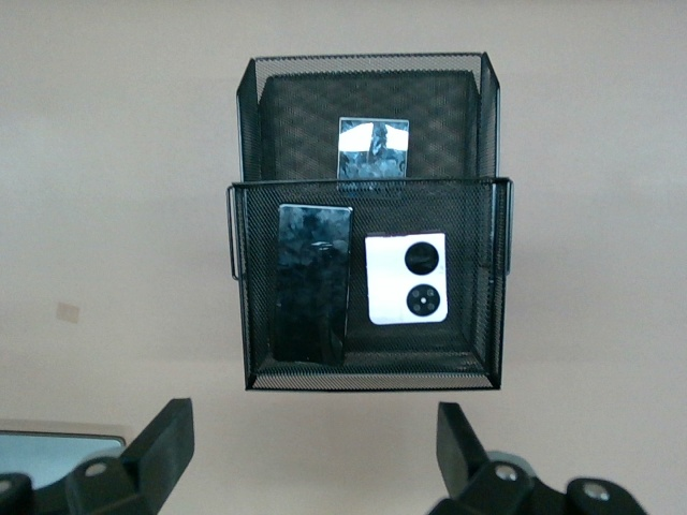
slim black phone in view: Yep.
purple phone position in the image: Can't see any purple phone.
